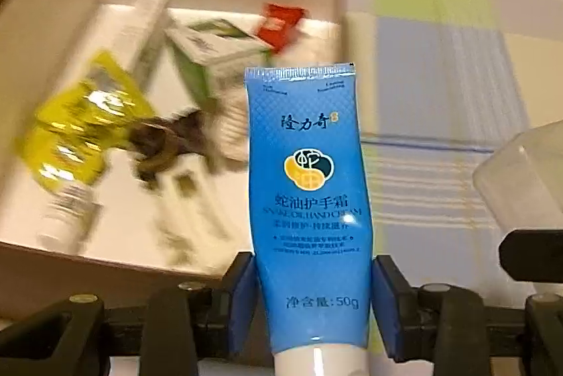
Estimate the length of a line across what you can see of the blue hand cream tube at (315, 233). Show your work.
Physical span ≈ 3.7 cm
Edges: (252, 237), (371, 230)
Span in pixels = √((371 − 252)² + (237 − 230)²) = 119 px
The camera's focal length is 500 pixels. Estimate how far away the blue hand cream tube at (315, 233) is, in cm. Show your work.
Distance = focal length × physical span / span in pixels = 500 × 3.7 / 119 = 15.5 cm
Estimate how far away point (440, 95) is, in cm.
43.6
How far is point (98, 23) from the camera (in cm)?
44.9
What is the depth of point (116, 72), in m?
0.35
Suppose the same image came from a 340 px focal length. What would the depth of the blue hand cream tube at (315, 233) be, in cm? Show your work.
Distance = focal length × physical span / span in pixels = 340 × 3.7 / 119 = 10.6 cm
